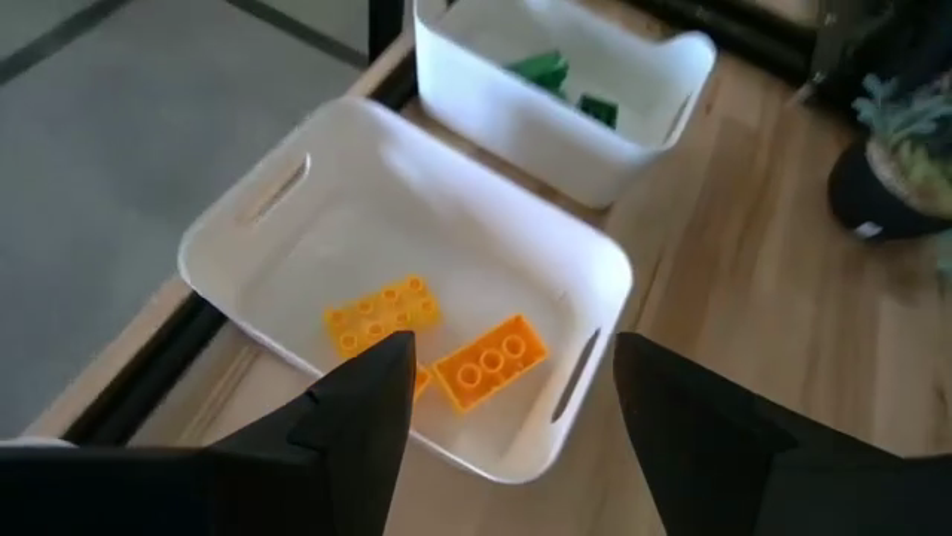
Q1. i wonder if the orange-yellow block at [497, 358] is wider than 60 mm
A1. No

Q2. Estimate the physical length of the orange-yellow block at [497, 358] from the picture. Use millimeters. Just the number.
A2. 62

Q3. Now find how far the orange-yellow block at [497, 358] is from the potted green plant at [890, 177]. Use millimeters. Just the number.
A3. 327

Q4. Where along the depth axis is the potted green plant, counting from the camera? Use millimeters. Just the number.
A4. 354

